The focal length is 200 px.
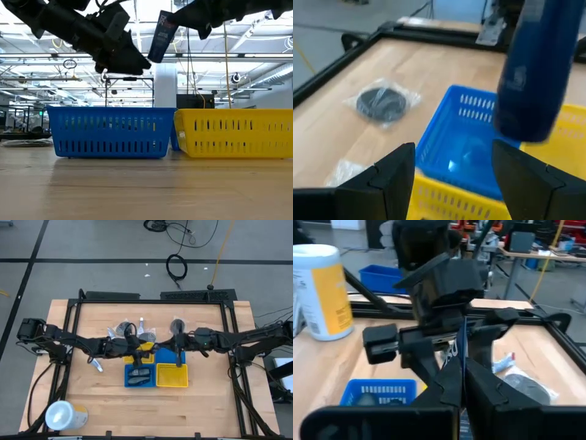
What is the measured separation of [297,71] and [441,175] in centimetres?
238.8

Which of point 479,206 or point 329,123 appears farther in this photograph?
point 329,123

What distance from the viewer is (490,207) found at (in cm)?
18.1

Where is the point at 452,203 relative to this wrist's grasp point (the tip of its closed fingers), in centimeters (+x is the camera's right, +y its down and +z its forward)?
(0.6, 7.3, 8.7)

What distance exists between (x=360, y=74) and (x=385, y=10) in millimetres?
3425

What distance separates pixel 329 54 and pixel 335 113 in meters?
2.31

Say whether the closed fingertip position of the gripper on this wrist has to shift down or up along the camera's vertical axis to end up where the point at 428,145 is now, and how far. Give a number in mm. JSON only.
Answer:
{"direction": "down", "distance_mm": 24}

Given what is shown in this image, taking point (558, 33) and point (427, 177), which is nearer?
point (558, 33)

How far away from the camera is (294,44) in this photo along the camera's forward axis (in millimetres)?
2430

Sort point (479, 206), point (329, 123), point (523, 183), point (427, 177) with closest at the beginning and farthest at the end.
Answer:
1. point (523, 183)
2. point (479, 206)
3. point (427, 177)
4. point (329, 123)

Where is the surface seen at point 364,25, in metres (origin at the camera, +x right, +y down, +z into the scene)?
(-1.106, -1.250, 2.886)

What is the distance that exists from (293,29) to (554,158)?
12.047ft

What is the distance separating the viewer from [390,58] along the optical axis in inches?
19.22

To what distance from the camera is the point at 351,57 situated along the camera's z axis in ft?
1.58

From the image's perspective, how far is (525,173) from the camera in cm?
7.3

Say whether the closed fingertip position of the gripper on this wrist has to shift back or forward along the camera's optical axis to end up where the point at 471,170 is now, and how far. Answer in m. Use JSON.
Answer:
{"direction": "forward", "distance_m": 0.157}

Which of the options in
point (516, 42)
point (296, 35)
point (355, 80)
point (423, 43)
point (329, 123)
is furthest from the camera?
point (296, 35)

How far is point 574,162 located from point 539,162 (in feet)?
0.81

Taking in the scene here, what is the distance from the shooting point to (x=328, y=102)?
14.66 inches

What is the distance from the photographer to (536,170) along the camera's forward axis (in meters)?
0.07

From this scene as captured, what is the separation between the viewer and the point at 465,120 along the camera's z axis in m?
0.33

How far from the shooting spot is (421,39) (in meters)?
0.55

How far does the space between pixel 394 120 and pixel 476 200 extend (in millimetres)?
198

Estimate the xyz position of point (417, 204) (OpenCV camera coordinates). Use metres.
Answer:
(-0.024, 0.105, 0.218)

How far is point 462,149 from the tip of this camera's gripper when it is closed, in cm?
18.8

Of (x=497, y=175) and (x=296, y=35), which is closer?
(x=497, y=175)

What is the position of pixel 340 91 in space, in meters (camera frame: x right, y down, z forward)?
(-0.201, -0.038, 0.396)
